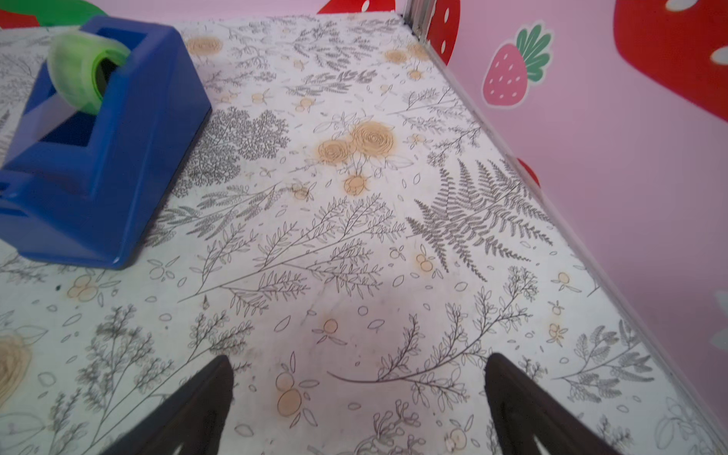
Compare the depth of the bright blue tape dispenser at <94, 149> and the spot at <569, 287>; which is closer to the camera?
[1] the spot at <569, 287> [2] the bright blue tape dispenser at <94, 149>
2

What's the distance to the spot at <478, 71> from the camera position?
[1] 0.336 metres [2] 0.194 metres
1

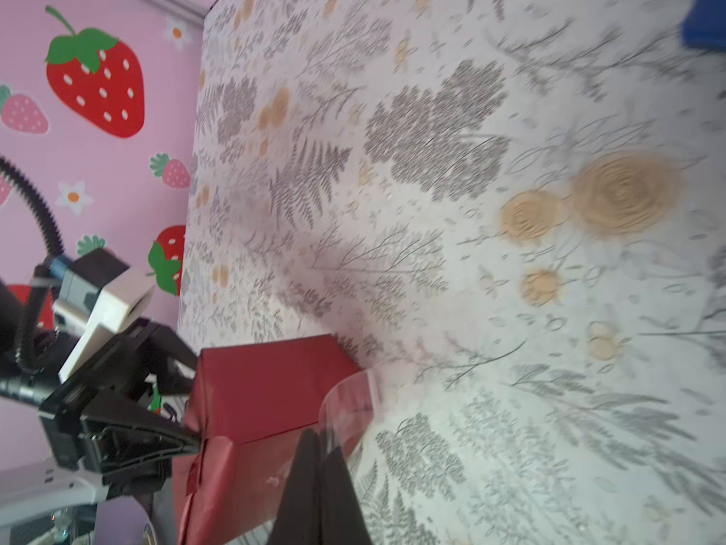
Compare the depth of the spot at <428, 245> and the spot at <157, 227>; which is closer to the camera?
[1] the spot at <428, 245> [2] the spot at <157, 227>
1

What's the distance to the spot at <234, 267> from the camera position?
[1] 1.025 metres [2] 0.494 metres
2

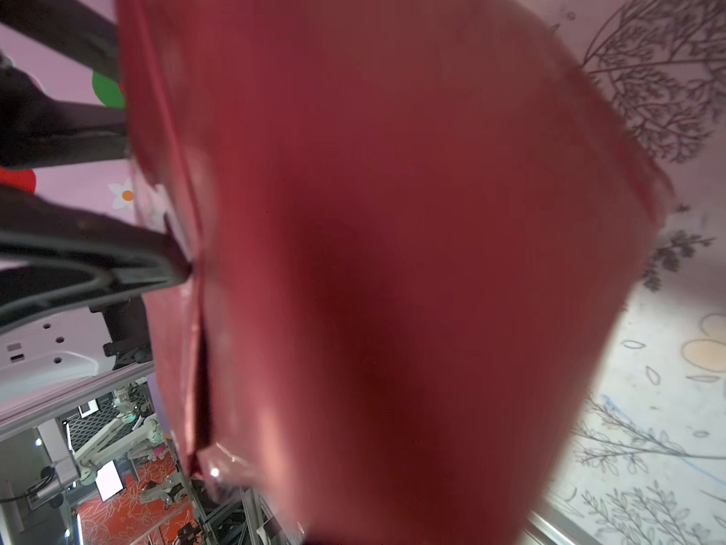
Compare the depth of the spot at <639, 109> and the spot at <117, 423>; which is closer to the camera?
[1] the spot at <639, 109> [2] the spot at <117, 423>
1

What's the distance to the spot at <586, 58> from the camera position?
[1] 0.360 metres [2] 0.158 metres [3] 0.238 metres [4] 0.105 metres
4

